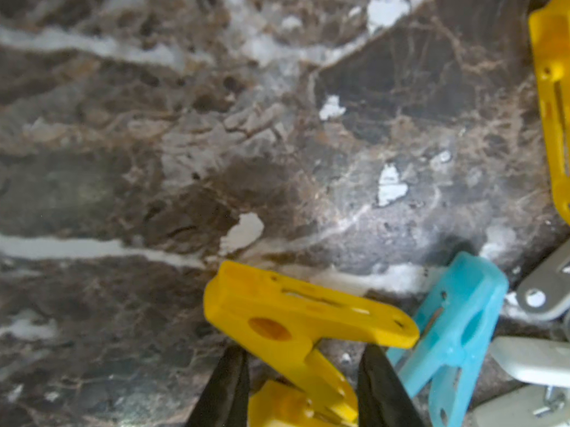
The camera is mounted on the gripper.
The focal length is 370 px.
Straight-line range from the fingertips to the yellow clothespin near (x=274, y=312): 2.2 centimeters.
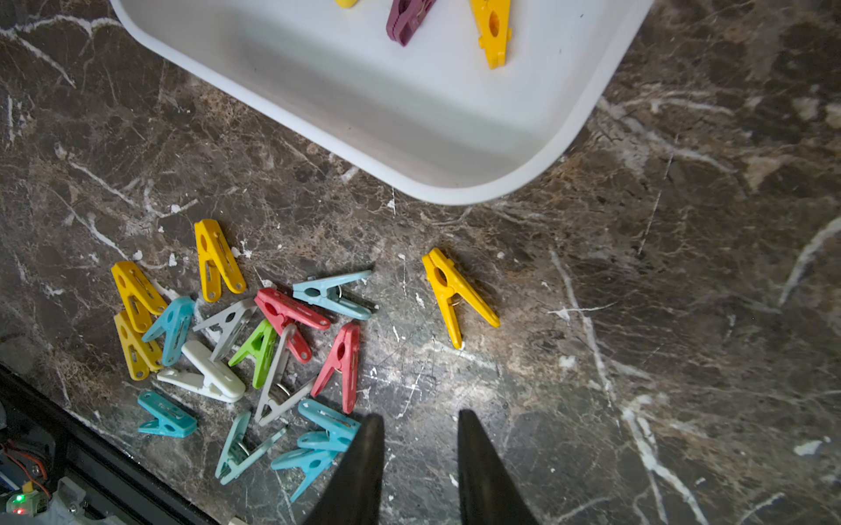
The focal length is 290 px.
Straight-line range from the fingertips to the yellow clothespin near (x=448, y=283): 8.5 centimeters.
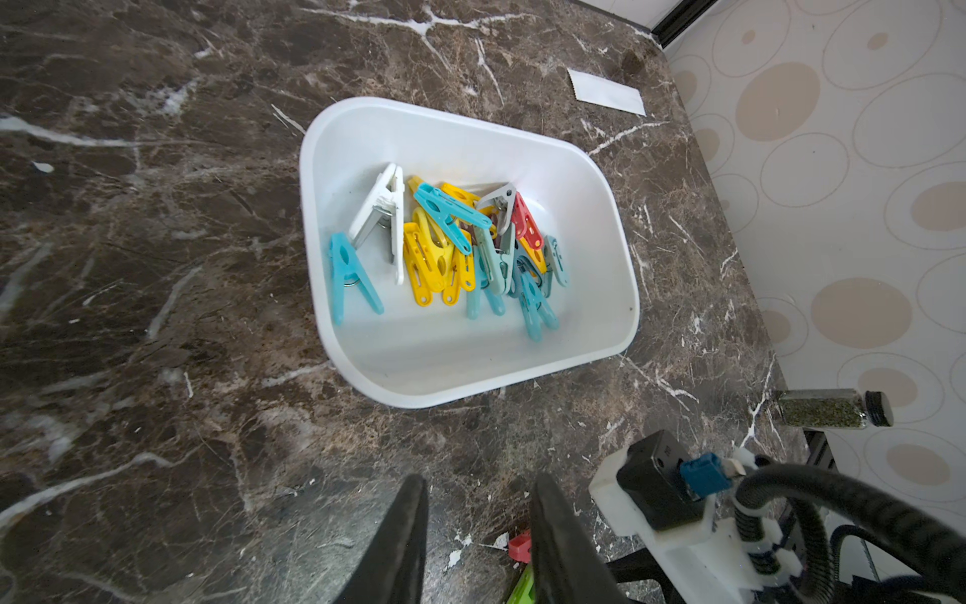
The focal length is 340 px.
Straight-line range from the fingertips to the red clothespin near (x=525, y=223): 21.9 centimeters.
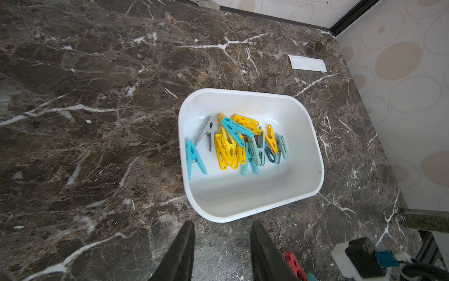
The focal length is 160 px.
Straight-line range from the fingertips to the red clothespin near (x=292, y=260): 25.0 centimeters.
